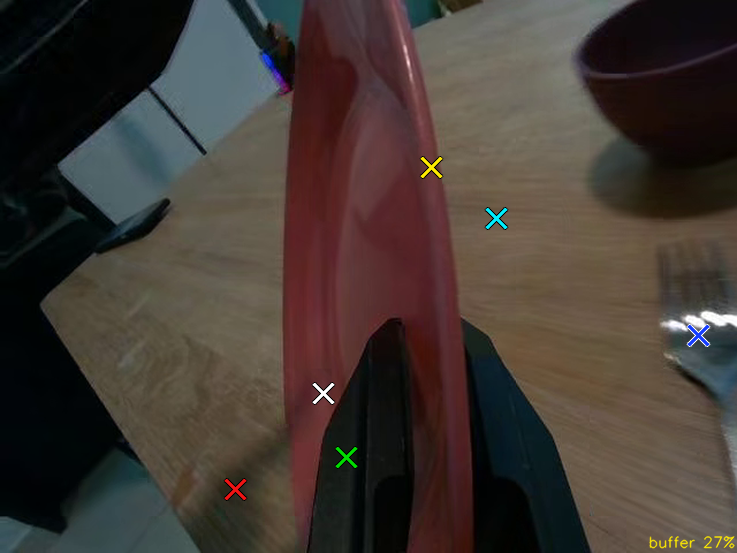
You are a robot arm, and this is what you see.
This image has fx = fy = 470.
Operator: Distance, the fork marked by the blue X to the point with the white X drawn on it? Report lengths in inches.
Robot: Around 5.5in.
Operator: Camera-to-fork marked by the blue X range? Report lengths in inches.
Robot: Around 6.6in.
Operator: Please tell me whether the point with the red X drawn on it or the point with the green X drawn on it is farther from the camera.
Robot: The point with the red X drawn on it.
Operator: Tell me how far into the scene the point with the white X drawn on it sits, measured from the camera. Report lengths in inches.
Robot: Around 7.0in.
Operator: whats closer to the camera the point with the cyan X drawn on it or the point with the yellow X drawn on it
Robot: The point with the yellow X drawn on it.
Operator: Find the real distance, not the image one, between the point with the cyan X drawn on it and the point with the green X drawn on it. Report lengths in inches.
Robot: Around 9.0in.
